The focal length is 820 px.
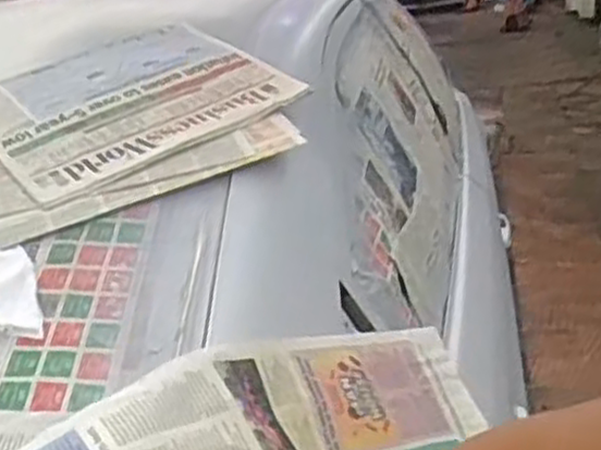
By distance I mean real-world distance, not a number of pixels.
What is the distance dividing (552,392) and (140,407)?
2.19 m

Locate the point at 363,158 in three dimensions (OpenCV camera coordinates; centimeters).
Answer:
(7.7, -8.3, 101.4)

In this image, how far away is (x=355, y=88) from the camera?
1.15 meters

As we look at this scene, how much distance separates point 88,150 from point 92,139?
0.063ft

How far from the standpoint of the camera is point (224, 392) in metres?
0.60

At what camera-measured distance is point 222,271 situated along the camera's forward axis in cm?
71.4

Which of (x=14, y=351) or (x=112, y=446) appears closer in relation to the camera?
(x=112, y=446)

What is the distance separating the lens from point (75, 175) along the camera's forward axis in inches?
30.36

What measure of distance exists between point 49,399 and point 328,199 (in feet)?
1.17

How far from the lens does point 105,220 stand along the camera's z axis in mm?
720

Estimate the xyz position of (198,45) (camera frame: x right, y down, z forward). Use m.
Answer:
(-0.121, -0.215, 0.973)

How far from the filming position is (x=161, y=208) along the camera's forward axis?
0.73 m

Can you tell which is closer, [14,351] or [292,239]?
[14,351]

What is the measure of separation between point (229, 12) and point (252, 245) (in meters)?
0.65

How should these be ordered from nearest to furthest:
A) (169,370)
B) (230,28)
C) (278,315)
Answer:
1. (169,370)
2. (278,315)
3. (230,28)

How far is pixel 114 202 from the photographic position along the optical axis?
734 millimetres

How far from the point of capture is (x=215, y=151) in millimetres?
792

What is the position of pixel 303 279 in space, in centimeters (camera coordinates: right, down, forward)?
(0.3, 5.2, 77.1)

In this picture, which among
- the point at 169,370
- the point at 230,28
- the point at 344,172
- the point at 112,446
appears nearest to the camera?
the point at 112,446

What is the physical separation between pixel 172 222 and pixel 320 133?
0.719 ft

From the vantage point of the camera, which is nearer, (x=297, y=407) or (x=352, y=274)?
(x=297, y=407)

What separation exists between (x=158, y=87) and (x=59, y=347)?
37.0cm

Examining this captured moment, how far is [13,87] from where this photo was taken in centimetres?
91.1
